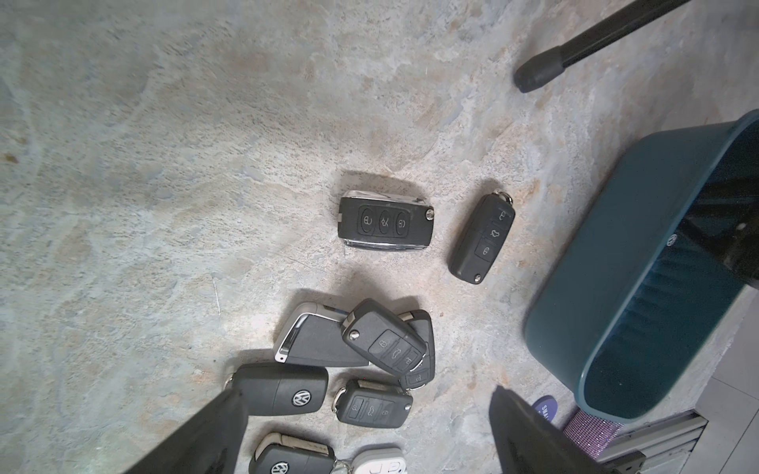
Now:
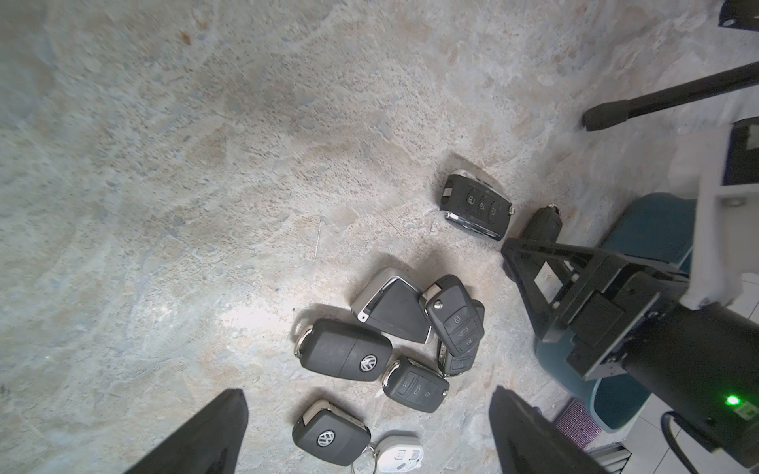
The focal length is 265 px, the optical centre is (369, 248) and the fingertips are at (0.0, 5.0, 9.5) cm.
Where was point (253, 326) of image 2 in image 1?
[179, 382]
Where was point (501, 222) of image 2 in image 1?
[417, 231]
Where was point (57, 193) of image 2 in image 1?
out of view
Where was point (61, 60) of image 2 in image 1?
out of view
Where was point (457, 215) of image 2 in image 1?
[355, 239]
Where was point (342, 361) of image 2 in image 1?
[270, 402]
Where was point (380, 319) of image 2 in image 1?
[302, 355]
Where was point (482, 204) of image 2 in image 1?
[383, 220]
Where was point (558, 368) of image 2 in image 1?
[550, 358]
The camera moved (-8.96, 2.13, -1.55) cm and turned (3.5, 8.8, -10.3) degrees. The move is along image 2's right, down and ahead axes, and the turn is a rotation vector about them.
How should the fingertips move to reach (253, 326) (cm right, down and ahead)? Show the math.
In image 1: (179, 382)
Lens distortion: small
With the camera's turn undone = (179, 382) rotated by (-3.5, -8.8, 10.3) degrees = (73, 378)
Shift in x = 73 - 253 = -180 px
Pixels from centre = 73 - 369 = -296 px
Depth = (focal length · move right - pixels from centre · move ahead) / shift = (265 · (-8.96) - (-296) · (-1.55)) / (-180) = (-2374.4 - 458.8) / (-180) = -2833.2 / (-180) = 15.7 cm
Right of the camera ≈ -6.8 cm
Down from the camera ≈ 4.3 cm
Offset = (right, down, depth) - fingertips = (-6.8, 4.3, 15.7) - (0.0, 5.0, 9.5) = (-6.8, -0.7, 6.2) cm
Would closing now pinch that exact spot? no
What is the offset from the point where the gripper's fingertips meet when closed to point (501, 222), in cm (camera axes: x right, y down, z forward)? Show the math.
In image 1: (417, 231)
Lens distortion: small
With the camera's turn undone = (417, 231) rotated by (-3.5, -8.8, 10.3) degrees = (377, 252)
Shift in x = 377 - 501 = -124 px
Pixels from centre = 377 - 369 = 8 px
Depth = (focal length · move right - pixels from centre · move ahead) / shift = (265 · (-8.96) - 8 · (-1.55)) / (-124) = (-2374.4 - (-12.4)) / (-124) = -2362 / (-124) = 19.0 cm
Right of the camera ≈ 9.5 cm
Down from the camera ≈ -1.7 cm
Offset = (right, down, depth) - fingertips = (9.5, -1.7, 19.0) - (0.0, 5.0, 9.5) = (9.5, -6.7, 9.5) cm
Would closing now pinch that exact spot? no
